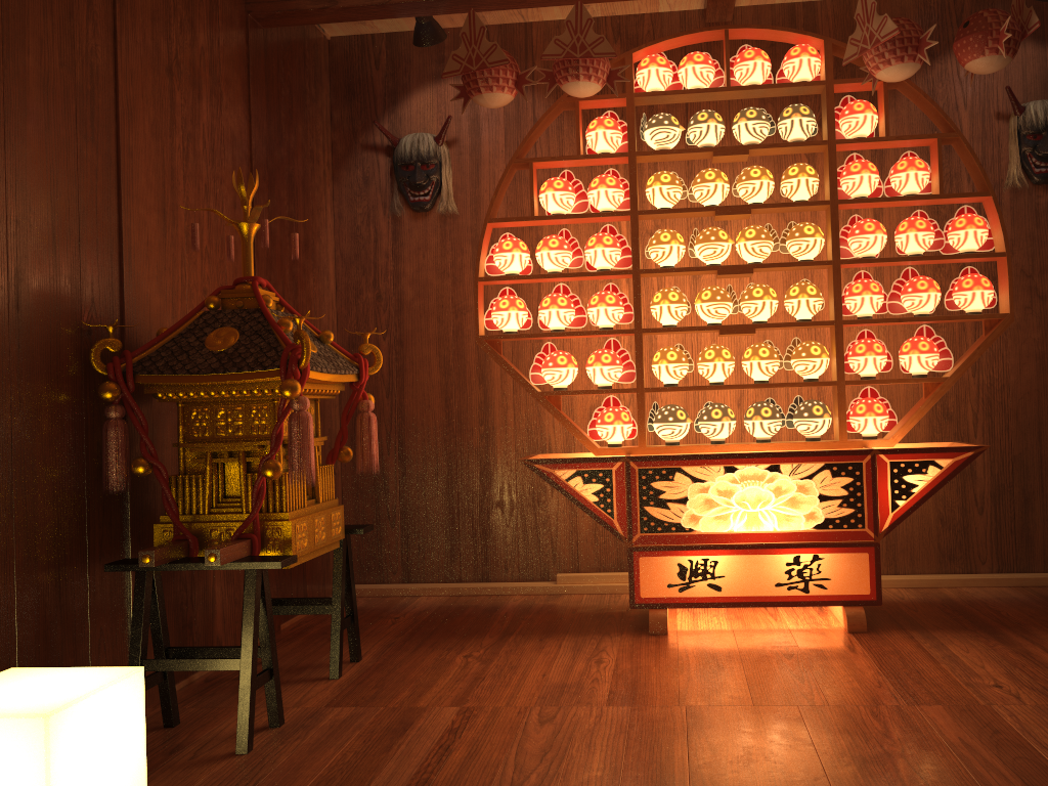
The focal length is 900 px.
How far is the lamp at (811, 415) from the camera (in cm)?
334.8
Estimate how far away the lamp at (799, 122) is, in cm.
336.4
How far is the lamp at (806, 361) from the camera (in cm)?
334.9
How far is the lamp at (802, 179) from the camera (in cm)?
335.9
